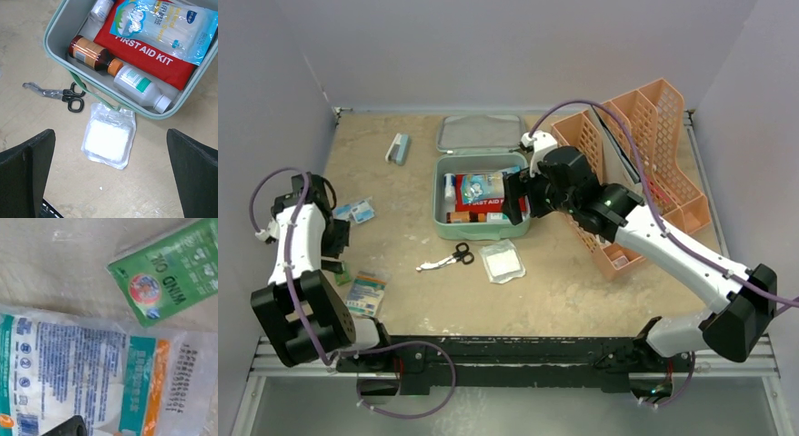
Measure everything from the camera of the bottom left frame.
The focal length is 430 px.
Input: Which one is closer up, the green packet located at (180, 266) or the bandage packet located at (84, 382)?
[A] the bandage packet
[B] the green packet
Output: [B]
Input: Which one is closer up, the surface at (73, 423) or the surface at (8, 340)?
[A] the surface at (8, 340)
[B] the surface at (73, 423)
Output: [B]
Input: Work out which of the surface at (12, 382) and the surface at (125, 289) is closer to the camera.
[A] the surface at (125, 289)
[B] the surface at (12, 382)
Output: [A]
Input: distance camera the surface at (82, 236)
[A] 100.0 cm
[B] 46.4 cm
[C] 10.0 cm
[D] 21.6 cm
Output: [D]
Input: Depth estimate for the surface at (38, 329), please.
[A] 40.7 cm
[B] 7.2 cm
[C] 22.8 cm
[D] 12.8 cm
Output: [C]
